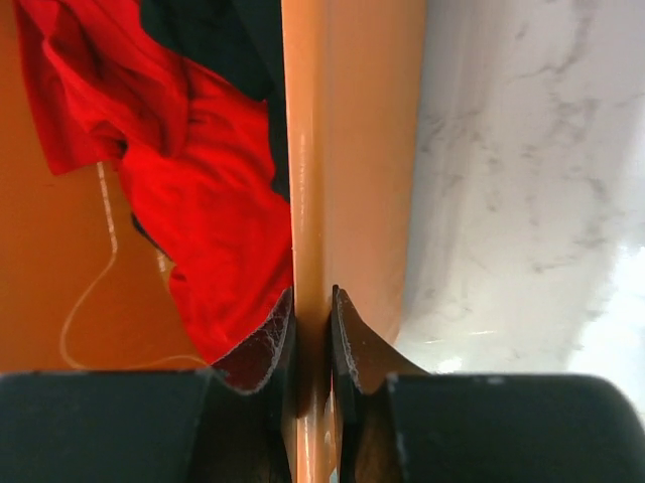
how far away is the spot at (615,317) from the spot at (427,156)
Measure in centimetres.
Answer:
12.7 centimeters
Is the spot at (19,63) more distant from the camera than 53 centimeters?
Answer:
no
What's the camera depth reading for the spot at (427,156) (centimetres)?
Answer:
24.0 centimeters
